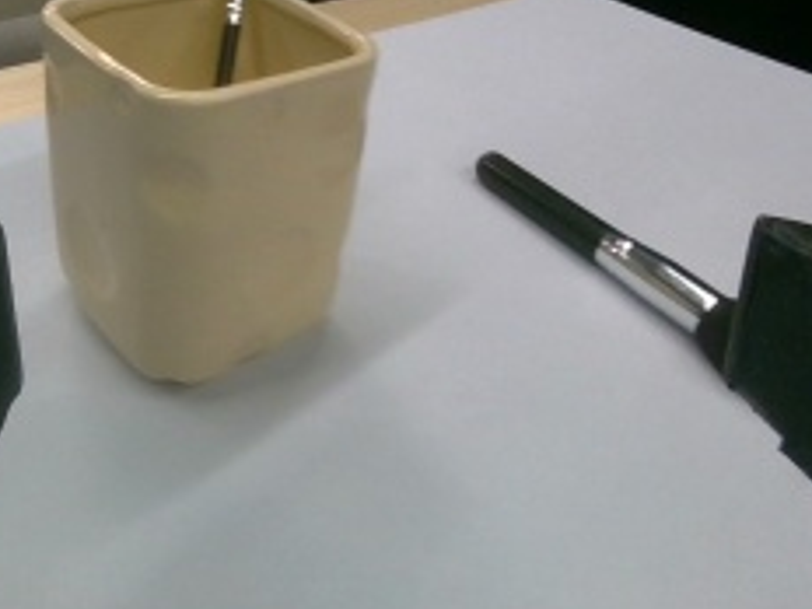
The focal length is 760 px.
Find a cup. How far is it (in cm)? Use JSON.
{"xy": [201, 173], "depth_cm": 19.7}
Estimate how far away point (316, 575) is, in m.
0.20
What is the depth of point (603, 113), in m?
0.46
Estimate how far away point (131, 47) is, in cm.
25.2
